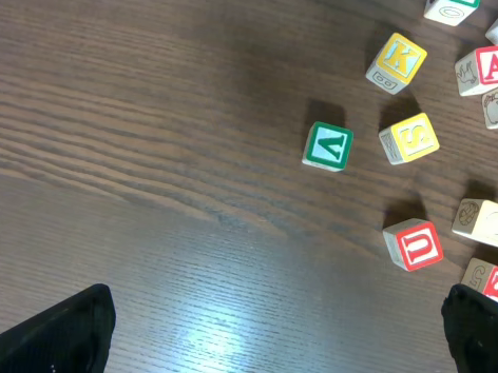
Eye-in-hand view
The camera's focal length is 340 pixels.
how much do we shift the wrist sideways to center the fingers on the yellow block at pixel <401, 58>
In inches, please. Approximately 3.8 inches right.
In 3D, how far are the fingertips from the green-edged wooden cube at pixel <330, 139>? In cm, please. 18.0 centimeters from the fingertips.
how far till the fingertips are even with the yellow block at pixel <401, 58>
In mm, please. 206 millimeters from the fingertips.
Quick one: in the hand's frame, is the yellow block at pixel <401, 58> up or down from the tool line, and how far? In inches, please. Move 1.7 inches up.
